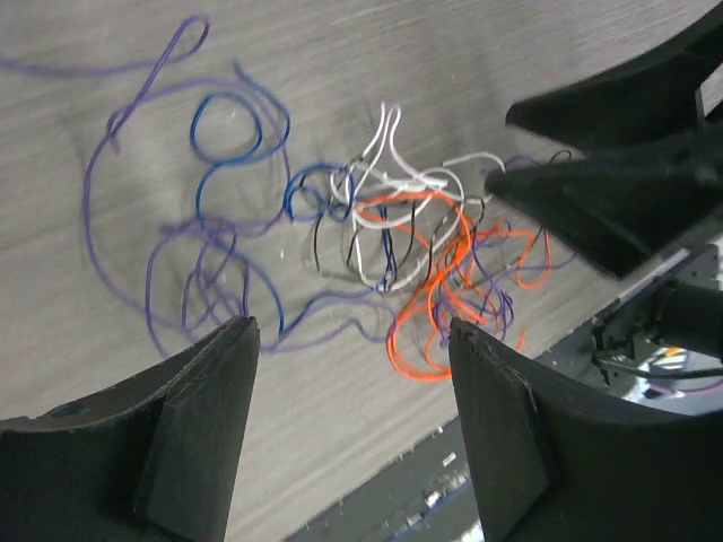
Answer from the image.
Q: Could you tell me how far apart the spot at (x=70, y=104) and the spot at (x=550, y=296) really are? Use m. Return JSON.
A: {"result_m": 0.346}
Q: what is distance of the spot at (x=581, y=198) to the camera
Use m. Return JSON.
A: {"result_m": 0.197}
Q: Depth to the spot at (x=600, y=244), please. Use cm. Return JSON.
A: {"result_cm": 20.8}
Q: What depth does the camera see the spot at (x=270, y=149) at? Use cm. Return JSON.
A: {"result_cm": 23.8}
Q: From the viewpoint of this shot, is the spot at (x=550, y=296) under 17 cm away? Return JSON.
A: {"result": false}
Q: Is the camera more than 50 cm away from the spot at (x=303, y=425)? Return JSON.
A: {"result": false}
